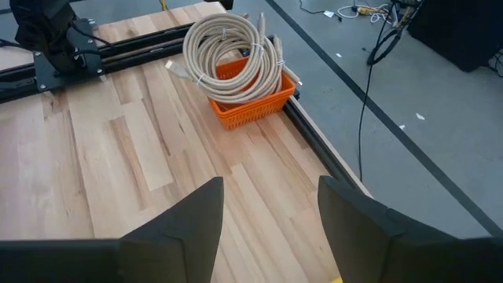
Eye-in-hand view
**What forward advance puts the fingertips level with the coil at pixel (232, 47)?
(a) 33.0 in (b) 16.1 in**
(b)

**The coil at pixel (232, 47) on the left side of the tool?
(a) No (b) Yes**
(b)

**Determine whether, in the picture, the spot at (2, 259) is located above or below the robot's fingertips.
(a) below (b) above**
(a)

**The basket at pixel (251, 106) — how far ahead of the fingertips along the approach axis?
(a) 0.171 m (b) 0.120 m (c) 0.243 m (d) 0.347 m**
(d)

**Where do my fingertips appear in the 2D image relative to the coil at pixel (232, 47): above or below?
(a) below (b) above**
(a)

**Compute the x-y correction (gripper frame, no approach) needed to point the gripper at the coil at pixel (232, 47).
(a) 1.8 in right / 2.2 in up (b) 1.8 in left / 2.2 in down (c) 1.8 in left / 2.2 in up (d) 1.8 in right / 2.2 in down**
(c)

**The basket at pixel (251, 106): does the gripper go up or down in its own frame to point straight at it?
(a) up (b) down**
(b)

